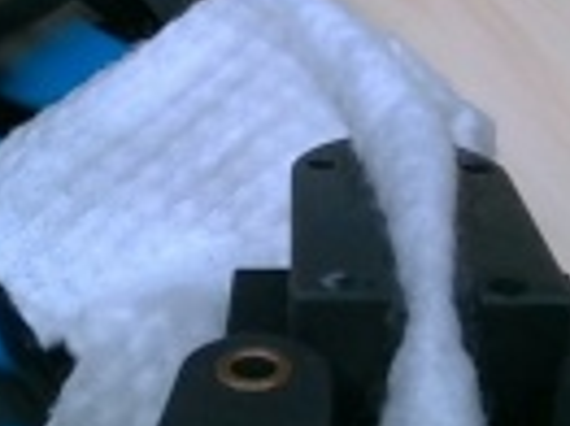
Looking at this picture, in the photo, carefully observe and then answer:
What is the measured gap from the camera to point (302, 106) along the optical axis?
0.096 meters

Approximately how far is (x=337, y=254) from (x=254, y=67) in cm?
2.6

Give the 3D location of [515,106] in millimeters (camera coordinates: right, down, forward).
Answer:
(41, -19, 167)

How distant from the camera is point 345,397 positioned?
77 mm

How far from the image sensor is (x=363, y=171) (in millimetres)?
92

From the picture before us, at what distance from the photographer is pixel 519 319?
73 millimetres

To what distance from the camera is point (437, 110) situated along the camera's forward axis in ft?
0.314

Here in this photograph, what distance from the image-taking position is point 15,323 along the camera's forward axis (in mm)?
106

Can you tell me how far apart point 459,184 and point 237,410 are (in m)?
0.036

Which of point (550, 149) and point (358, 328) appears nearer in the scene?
point (358, 328)

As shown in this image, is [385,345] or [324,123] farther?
[324,123]

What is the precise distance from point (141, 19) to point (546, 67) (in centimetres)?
7.4

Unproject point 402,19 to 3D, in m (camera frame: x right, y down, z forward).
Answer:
(0.022, -0.037, 0.178)

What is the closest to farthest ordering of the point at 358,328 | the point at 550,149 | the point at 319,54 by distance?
the point at 358,328, the point at 319,54, the point at 550,149

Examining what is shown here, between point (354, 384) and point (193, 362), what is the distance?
1.4 cm

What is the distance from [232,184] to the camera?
9.8 cm

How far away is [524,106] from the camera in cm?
16.7

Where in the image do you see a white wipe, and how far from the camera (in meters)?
(245,171), 0.097 meters
